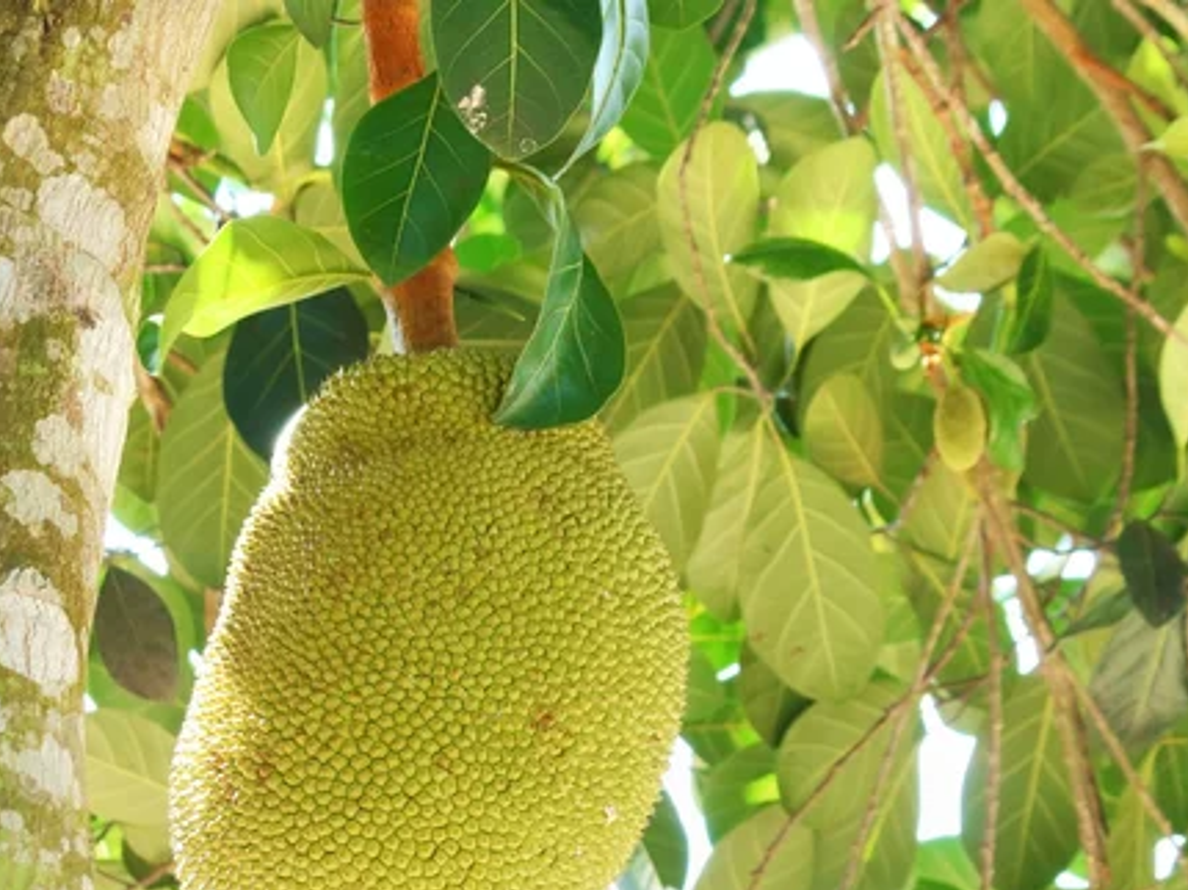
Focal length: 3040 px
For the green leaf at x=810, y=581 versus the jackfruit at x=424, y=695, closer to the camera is the jackfruit.
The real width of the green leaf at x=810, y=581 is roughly 0.3 feet.
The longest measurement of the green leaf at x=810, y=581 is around 0.5 feet.
